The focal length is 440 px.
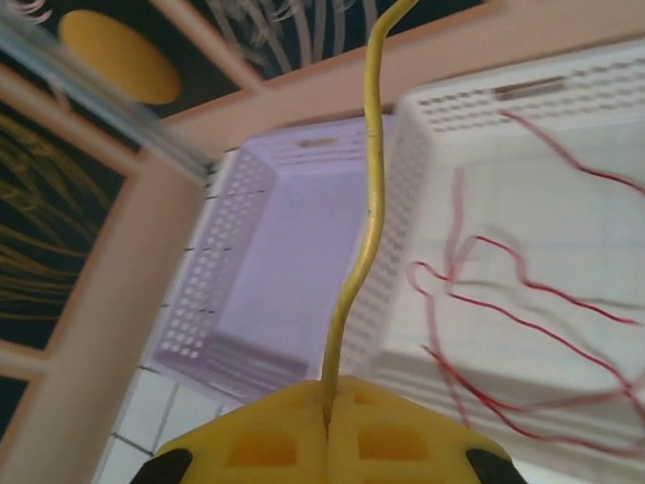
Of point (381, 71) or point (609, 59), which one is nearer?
point (609, 59)

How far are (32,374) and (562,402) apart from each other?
680 mm

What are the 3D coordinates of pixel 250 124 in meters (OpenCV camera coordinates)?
(-0.118, -0.192, 0.715)

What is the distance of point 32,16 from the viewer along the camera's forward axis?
0.600 metres

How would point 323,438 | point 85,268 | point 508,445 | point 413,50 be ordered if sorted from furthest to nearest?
point 85,268 → point 413,50 → point 508,445 → point 323,438

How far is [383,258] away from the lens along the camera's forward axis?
0.450m

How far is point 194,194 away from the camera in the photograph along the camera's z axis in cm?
86.2

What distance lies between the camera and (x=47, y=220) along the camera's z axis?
0.656 m

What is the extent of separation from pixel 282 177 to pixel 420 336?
13.51 inches

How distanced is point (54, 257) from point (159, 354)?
266 millimetres

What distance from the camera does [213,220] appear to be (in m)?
0.604

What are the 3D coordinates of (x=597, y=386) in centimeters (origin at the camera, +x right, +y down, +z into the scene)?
(20.8, 10.9, 33.2)

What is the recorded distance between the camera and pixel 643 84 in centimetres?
37.0

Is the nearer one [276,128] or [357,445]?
[357,445]

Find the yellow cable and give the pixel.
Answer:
(377,192)

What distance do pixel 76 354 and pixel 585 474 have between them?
2.235ft

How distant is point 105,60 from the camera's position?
65.3cm

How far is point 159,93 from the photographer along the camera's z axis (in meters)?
0.696
